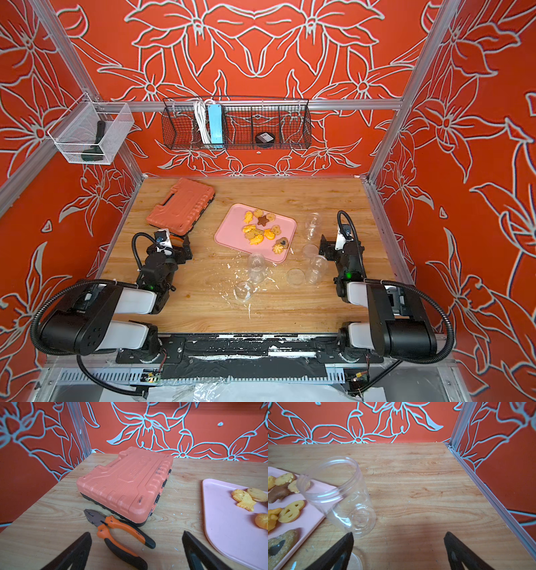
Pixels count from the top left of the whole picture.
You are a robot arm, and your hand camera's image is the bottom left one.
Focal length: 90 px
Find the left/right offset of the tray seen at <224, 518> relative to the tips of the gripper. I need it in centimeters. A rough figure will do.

right 20

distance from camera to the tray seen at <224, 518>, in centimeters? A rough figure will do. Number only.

21

